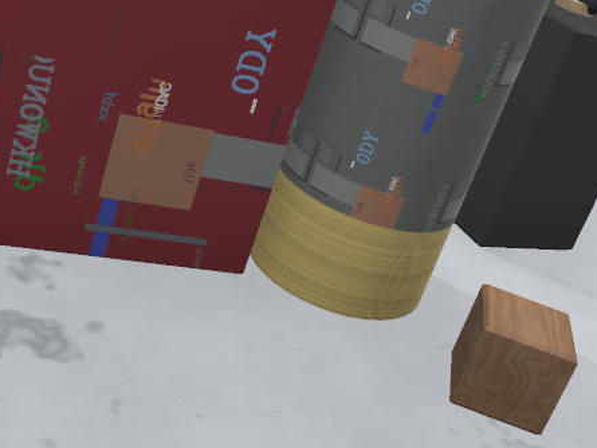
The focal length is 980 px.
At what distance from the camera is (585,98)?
0.452 meters

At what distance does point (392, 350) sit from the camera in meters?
0.364

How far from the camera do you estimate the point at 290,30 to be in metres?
0.332

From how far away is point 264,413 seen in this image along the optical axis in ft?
1.007

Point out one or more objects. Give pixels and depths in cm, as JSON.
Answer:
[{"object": "cube", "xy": [513, 360], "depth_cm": 33.4}]

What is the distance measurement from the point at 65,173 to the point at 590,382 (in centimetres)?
21.9

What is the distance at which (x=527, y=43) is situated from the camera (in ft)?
1.138

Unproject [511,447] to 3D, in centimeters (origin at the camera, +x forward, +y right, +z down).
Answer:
(33.4, 7.2, 7.5)

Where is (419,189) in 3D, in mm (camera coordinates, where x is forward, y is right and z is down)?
(354, 44, -12)

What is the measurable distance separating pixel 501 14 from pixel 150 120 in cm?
12.4

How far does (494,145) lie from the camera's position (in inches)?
18.41

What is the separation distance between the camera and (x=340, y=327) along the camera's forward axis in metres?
0.367

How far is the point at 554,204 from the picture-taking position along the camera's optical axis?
1.580 ft

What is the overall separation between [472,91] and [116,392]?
157 mm
